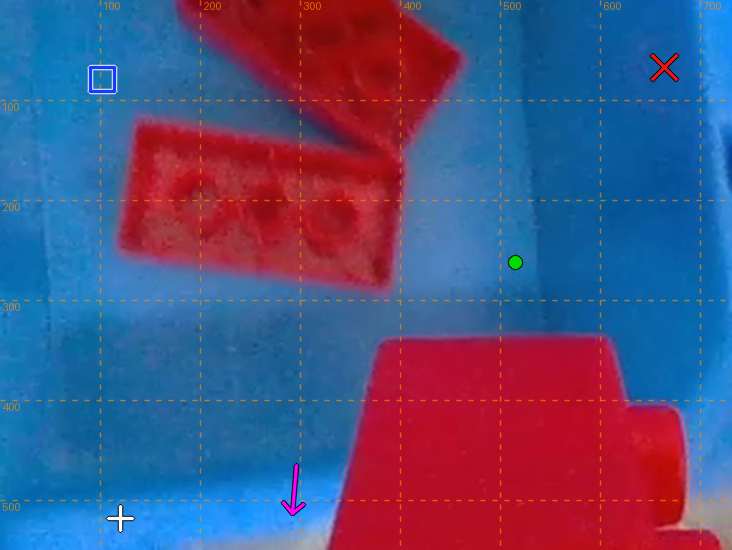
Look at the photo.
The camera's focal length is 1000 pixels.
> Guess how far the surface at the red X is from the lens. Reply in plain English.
Along the camera's viewing axis, the surface at the red X is 18.0 centimetres out.
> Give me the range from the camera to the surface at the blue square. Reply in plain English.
The surface at the blue square appears at a camera distance of 26.3 centimetres.
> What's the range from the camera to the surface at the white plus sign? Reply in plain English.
From the viewpoint of this photo, the surface at the white plus sign is 20.5 centimetres away.
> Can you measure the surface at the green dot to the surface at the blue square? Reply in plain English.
The vector from the surface at the green dot to the surface at the blue square has a length of 11.6 centimetres.
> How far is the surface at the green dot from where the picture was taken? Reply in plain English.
The distance between the lens and the surface at the green dot is 26.8 centimetres.
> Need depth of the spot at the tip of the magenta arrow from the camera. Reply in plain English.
The camera depth at the spot at the tip of the magenta arrow is 20.8 centimetres.
